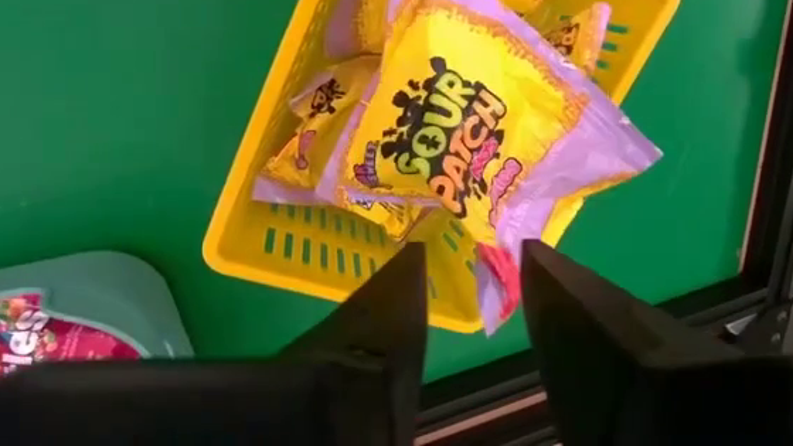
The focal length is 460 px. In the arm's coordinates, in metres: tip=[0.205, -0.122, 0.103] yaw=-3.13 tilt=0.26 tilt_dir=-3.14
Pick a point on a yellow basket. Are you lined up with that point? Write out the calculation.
Yellow basket: pixel (272, 241)
Spot straight below the gripper: (388, 147)
Gap right in the image ~ -0.050 m
Gap up in the image ~ -0.020 m
Image right, in the arm's axes = (cos(yaw), sin(yaw)) = (cos(-3.13), sin(-3.13)) = (-1.000, -0.012)
Image up, in the arm's axes = (-sin(yaw), cos(yaw)) = (0.012, -1.000)
Move = gap right * image right + gap up * image up = -0.050 * (-1.000, -0.012) + (-0.020) * (0.012, -1.000) = (0.050, 0.021) m
Goal = tip + move = (0.205, -0.122) + (0.050, 0.021) = (0.255, -0.101) m
Length of the move = sqrt(0.050**2 + 0.021**2) = 0.054 m
Lined up (within 0.02 m)? 0.054 >= 0.02, so no
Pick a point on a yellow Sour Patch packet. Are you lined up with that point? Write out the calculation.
Yellow Sour Patch packet: pixel (463, 121)
Spot straight below the gripper: (388, 147)
Gap right in the image ~ 0.003 m
Gap up in the image ~ 0.031 m
Image right, in the arm's axes = (cos(yaw), sin(yaw)) = (cos(-3.13), sin(-3.13)) = (-1.000, -0.012)
Image up, in the arm's axes = (-sin(yaw), cos(yaw)) = (0.012, -1.000)
Move = gap right * image right + gap up * image up = 0.003 * (-1.000, -0.012) + 0.031 * (0.012, -1.000) = (-0.003, -0.031) m
Goal = tip + move = (0.205, -0.122) + (-0.003, -0.031) = (0.202, -0.153) m
Length of the move = sqrt((-0.003)**2 + (-0.031)**2) = 0.031 m
Lined up (within 0.02 m)? 0.031 >= 0.02, so no
